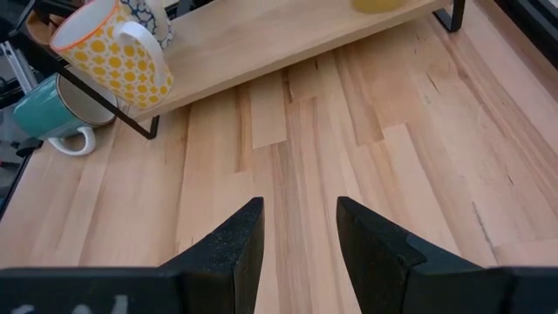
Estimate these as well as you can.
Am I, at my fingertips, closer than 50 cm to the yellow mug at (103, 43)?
yes
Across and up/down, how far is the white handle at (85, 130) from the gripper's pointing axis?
29.8 cm left, 5.3 cm down
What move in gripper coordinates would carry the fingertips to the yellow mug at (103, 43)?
18.0 cm left, 6.5 cm up, 19.9 cm forward
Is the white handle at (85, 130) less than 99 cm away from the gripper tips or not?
yes
